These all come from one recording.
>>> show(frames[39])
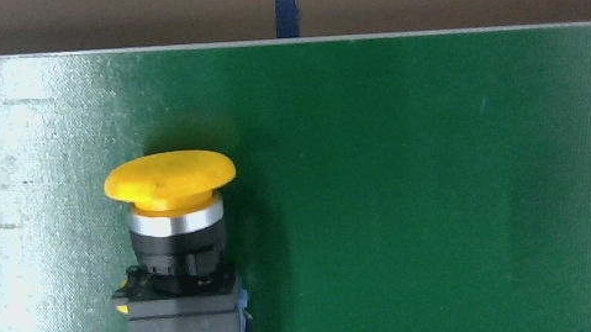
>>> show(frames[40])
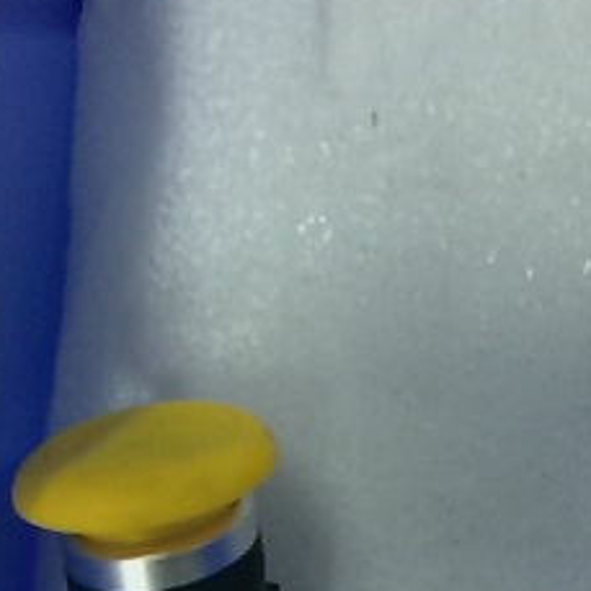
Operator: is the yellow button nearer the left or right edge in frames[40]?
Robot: left
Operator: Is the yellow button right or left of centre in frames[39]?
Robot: left
